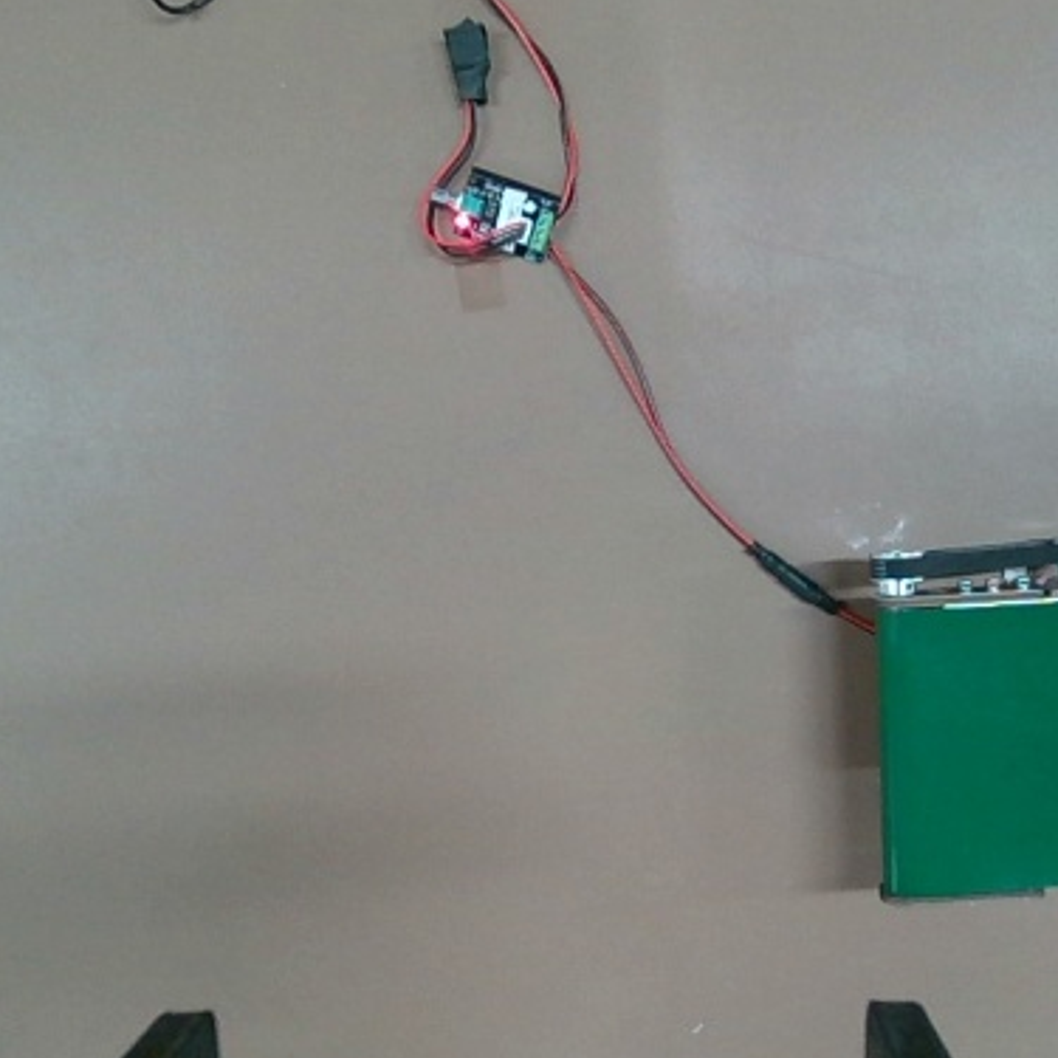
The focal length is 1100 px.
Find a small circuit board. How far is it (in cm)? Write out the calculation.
Position in the image: (492, 204)
Opposite edges: (461, 199), (551, 231)
Apparent size = sqrt((551 - 461)**2 + (231 - 199)**2) = 96 px
Physical size ~ 5.0 cm
Distance from the camera = focal length * physical size / apparent size = 1100 * 5.0 / 96 = 57.3 cm
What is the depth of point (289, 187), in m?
0.569
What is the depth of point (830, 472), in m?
0.594
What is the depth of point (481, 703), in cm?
61.0
